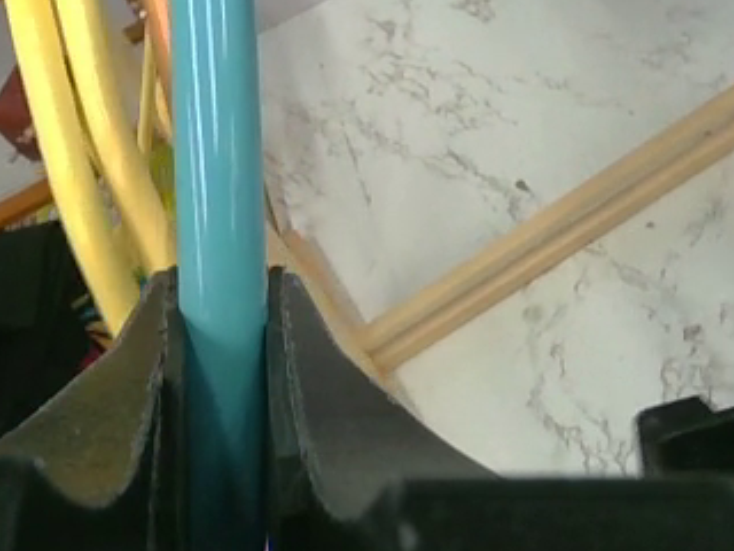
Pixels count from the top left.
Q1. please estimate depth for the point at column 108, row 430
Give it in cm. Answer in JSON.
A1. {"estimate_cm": 8.2}

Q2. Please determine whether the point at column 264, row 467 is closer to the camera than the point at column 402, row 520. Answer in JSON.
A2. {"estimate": false}

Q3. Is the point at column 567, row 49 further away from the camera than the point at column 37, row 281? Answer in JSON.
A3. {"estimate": true}

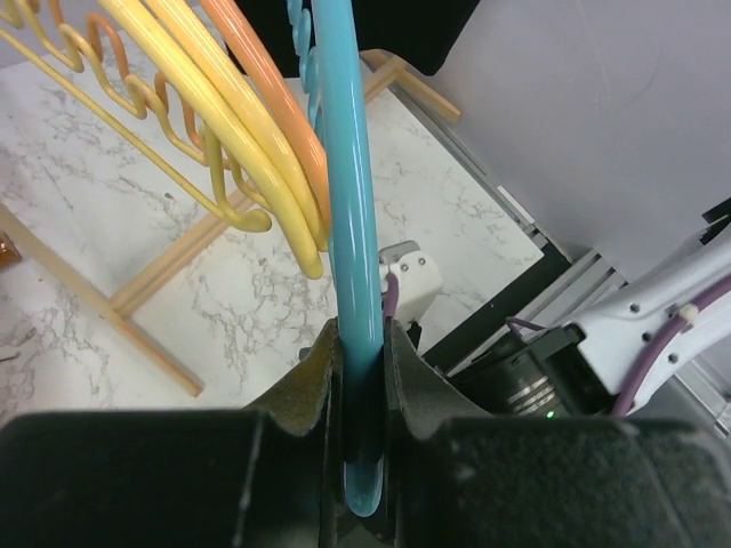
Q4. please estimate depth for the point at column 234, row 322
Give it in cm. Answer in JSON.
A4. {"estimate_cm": 56.6}

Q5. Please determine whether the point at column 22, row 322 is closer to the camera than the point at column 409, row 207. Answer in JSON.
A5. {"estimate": true}

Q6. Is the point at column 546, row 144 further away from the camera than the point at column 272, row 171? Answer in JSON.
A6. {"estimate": true}

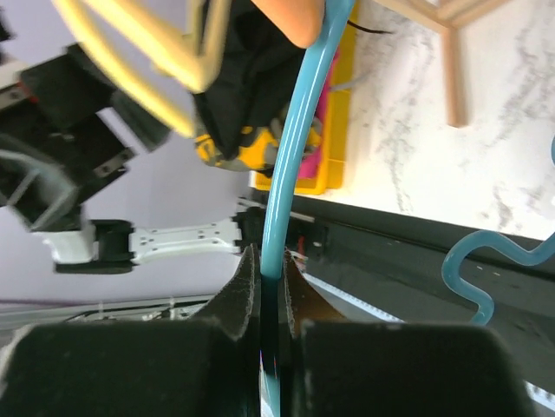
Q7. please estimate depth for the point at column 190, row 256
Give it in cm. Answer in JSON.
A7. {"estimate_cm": 93.9}

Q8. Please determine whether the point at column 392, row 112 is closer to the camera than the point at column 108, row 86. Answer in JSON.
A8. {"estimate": false}

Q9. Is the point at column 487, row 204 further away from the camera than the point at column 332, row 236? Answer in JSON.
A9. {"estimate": false}

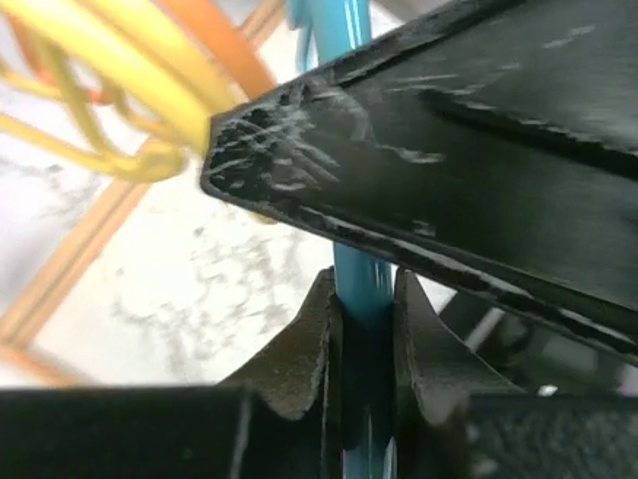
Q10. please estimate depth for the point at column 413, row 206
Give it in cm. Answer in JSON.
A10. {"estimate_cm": 8.0}

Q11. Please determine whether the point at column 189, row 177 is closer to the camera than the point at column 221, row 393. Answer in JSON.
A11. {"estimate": false}

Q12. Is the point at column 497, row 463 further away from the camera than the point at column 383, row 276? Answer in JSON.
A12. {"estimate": false}

